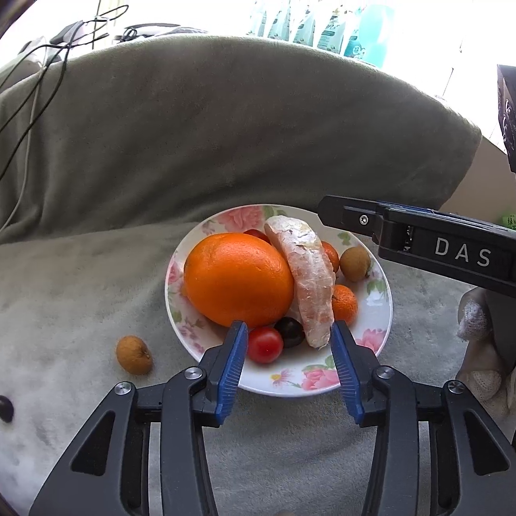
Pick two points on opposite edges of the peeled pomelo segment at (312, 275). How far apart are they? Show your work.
True size ≈ 2.7 cm
Edge pixels: (294, 283), (332, 268)
Apparent size = √((332 − 294)² + (283 − 268)²) = 41 px
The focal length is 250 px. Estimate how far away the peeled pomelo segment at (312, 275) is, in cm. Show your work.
Depth = focal length × true size ÷ apparent size = 250 × 2.7 ÷ 41 = 16.5 cm
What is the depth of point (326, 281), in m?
0.16
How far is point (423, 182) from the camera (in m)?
0.32
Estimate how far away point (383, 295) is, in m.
0.19
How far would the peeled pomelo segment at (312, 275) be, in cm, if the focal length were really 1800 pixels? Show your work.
Depth = focal length × true size ÷ apparent size = 1800 × 2.7 ÷ 41 = 118.5 cm
